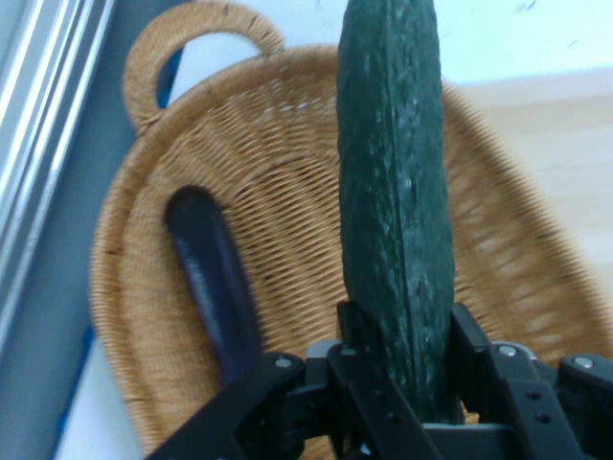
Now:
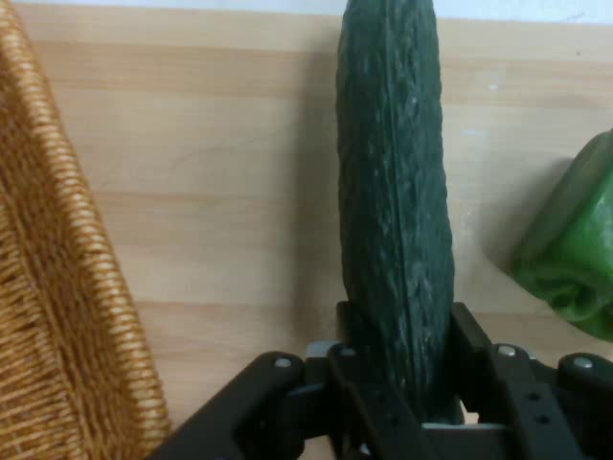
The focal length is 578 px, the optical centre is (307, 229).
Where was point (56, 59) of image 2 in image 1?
hidden
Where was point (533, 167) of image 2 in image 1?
out of view
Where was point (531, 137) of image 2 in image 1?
out of view
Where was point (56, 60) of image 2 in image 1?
hidden
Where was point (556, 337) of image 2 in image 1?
out of view
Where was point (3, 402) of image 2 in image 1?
hidden
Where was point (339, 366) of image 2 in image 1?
on the gripper
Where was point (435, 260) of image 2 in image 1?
moved
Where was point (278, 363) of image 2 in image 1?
on the gripper
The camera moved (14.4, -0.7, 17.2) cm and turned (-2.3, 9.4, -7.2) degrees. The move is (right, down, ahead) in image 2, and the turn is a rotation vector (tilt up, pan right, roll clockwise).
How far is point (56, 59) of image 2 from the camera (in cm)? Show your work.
In image 1: hidden, so can't triangulate
Depth ≈ 26.2 cm
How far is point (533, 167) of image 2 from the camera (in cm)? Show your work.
In image 1: out of view, so can't triangulate
Depth ≈ 26.1 cm
